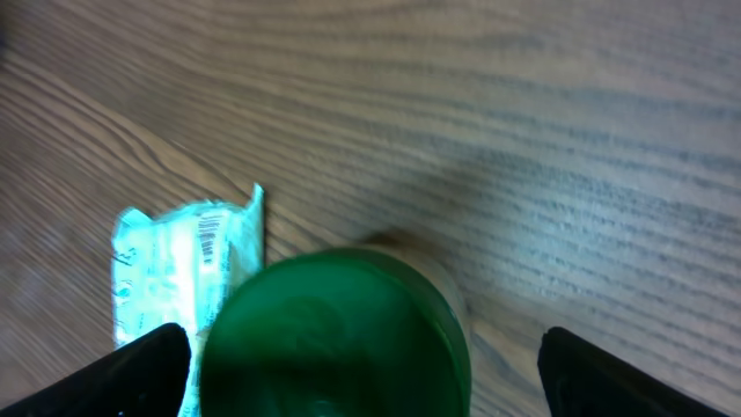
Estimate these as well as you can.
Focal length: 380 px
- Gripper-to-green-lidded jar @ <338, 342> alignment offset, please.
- 0.6 centimeters left, 1.0 centimeters up
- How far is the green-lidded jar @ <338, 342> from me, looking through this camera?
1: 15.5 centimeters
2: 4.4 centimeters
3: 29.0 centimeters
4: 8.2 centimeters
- 4
